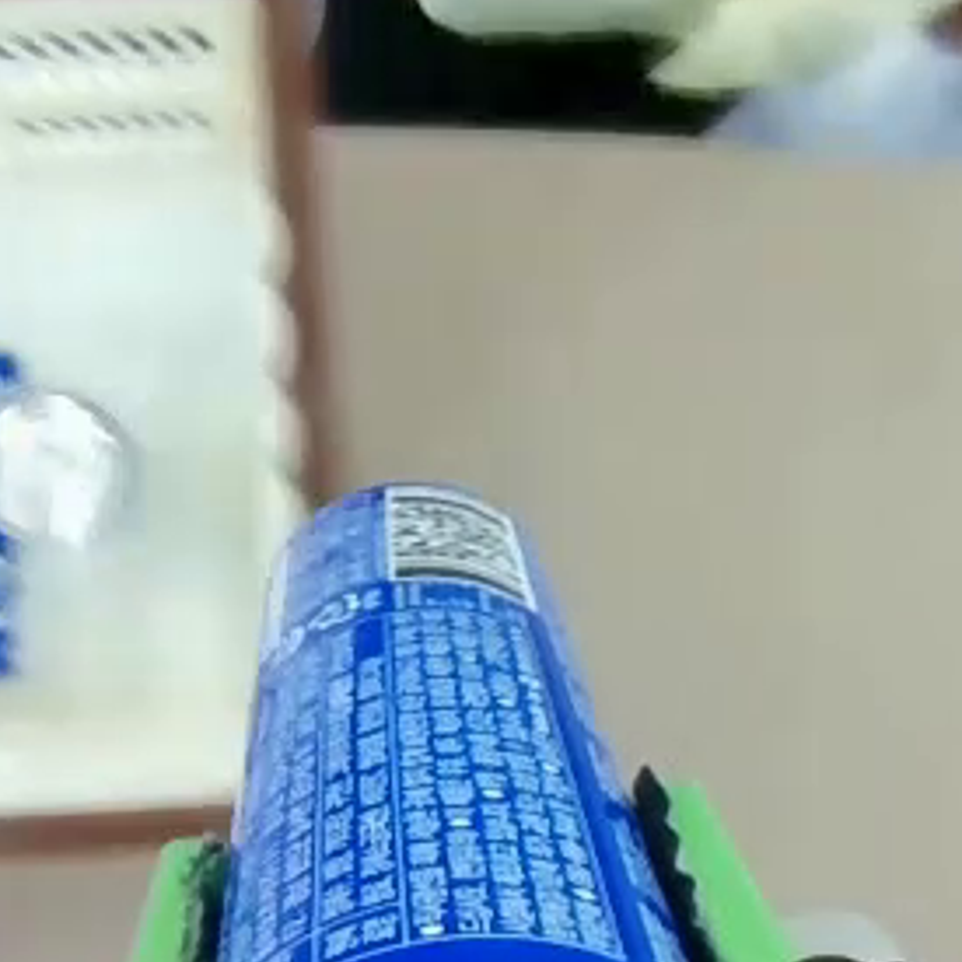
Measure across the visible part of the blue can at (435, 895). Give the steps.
Physical span ≈ 4.5 cm
Endpoints: (225, 895), (666, 895)
Span in the image = 666 - 225 = 441 px
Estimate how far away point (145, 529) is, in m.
0.53
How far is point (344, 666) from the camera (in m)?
0.16
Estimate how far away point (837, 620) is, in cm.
59.9
